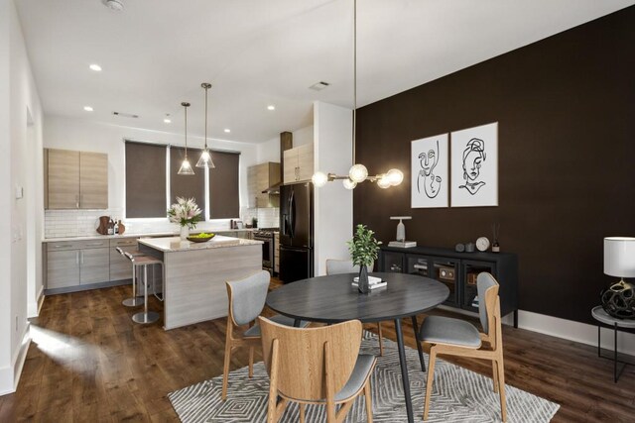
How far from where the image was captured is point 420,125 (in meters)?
4.59

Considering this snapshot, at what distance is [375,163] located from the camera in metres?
5.27

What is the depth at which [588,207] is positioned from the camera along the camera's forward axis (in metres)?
3.13

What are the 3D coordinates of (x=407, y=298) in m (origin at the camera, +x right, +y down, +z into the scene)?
(0.59, 0.57, 2.18)

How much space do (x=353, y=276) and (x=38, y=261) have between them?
4.61 m

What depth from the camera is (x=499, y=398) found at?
227 cm

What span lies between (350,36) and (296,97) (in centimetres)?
181

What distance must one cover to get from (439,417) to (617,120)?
2.98 meters

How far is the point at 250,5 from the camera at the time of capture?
2748 millimetres

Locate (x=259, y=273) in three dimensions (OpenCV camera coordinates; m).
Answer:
(-0.44, 0.48, 2.54)

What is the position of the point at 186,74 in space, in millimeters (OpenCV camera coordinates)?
(-1611, -1677, 4098)

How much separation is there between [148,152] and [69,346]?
4.36 m

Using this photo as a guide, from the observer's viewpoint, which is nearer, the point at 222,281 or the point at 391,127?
the point at 222,281

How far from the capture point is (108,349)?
3.20m

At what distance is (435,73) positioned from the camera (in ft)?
13.7

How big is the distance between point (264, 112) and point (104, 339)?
3.95 meters

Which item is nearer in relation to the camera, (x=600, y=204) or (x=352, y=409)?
(x=352, y=409)

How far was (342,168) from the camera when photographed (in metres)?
5.38

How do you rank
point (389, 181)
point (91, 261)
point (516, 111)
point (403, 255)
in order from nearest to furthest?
point (389, 181) → point (516, 111) → point (403, 255) → point (91, 261)

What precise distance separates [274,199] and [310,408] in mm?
5229

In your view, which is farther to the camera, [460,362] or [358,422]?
[460,362]

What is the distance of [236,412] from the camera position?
7.13 feet

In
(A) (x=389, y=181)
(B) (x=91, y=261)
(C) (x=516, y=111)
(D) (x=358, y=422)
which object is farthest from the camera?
(B) (x=91, y=261)
